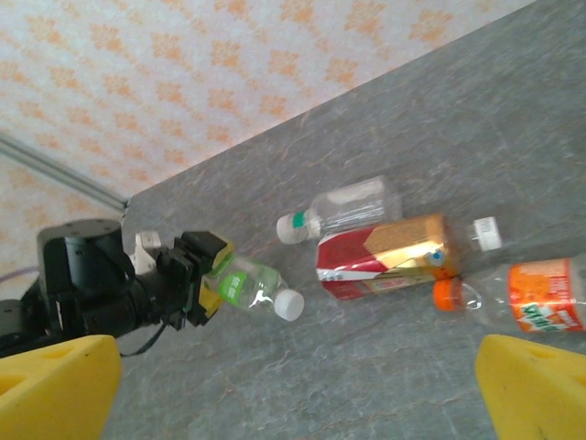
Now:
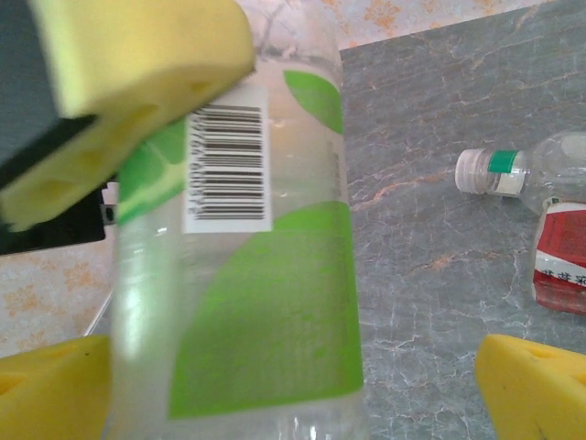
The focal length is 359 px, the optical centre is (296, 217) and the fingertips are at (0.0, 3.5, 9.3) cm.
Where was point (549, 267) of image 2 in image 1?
[323, 276]
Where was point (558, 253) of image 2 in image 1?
[326, 266]
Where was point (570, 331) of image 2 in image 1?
[362, 309]
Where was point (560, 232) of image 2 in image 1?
[325, 253]
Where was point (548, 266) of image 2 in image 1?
[323, 276]
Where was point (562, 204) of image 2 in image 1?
[327, 236]
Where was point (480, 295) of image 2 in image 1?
[316, 308]
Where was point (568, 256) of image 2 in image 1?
[330, 266]
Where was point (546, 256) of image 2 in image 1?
[321, 270]
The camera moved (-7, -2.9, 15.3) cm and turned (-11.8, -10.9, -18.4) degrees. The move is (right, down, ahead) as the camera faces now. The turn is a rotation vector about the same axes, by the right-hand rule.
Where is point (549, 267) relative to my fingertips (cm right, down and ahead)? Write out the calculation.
Same point in image 1: (323, 276)
Lens distortion: small
Without the rotation = (323, 276) rotated by (11.8, 10.9, 18.4) degrees = (383, 220)
Shift in x = 383 - 549 = -166 px
Pixels from centre = 383 - 296 = 87 px
Depth = (focal length * move right - pixels from centre * move ahead) / shift = (359 * (-7) - 87 * 15.3) / (-166) = (-2513 - 1331.1) / (-166) = -3844.1 / (-166) = 23.2 cm
Right of the camera: about 16.6 cm
Down from the camera: about 3.3 cm
From the fingertips = (right, down, depth) - fingertips = (16.6, 3.3, 23.2) - (0.0, 3.5, 9.3) = (16.6, -0.2, 13.9) cm
Between the fingers? no
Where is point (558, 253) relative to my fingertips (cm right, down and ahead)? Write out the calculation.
Same point in image 1: (326, 266)
Lens distortion: small
Without the rotation = (326, 266) rotated by (11.8, 10.9, 18.4) degrees = (389, 211)
Shift in x = 389 - 558 = -169 px
Pixels from centre = 389 - 296 = 93 px
Depth = (focal length * move right - pixels from centre * move ahead) / shift = (359 * (-7) - 93 * 15.3) / (-169) = (-2513 - 1422.9) / (-169) = -3935.9 / (-169) = 23.3 cm
Right of the camera: about 17.2 cm
Down from the camera: about 2.4 cm
From the fingertips = (right, down, depth) - fingertips = (17.2, 2.4, 23.3) - (0.0, 3.5, 9.3) = (17.2, -1.1, 14.0) cm
Between the fingers? no
